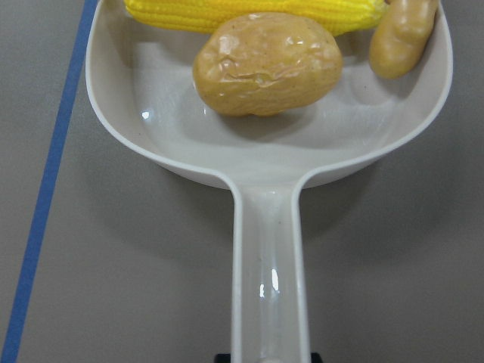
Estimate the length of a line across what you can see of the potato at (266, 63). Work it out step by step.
Actual size: about 8.7 cm
Edge pixels: (193, 65), (341, 62)
Size in pixels = sqrt((341 - 193)^2 + (65 - 62)^2) = 148 px
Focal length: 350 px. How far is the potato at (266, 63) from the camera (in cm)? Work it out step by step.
Depth = focal length * actual size / size in pixels = 350 * 8.7 / 148 = 20.6 cm
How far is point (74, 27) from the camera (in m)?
0.271
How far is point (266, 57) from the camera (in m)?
0.198
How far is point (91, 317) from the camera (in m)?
0.215
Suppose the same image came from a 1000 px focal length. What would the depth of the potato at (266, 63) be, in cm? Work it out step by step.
Depth = focal length * actual size / size in pixels = 1000 * 8.7 / 148 = 58.8 cm
